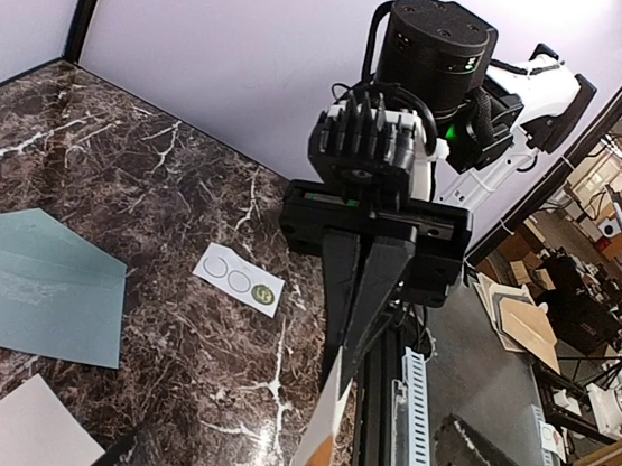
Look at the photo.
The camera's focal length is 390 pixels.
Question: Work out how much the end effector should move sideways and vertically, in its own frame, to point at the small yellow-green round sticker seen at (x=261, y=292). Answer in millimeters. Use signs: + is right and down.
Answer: -42, 178

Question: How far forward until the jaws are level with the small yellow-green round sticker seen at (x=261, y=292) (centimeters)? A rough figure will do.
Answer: 36

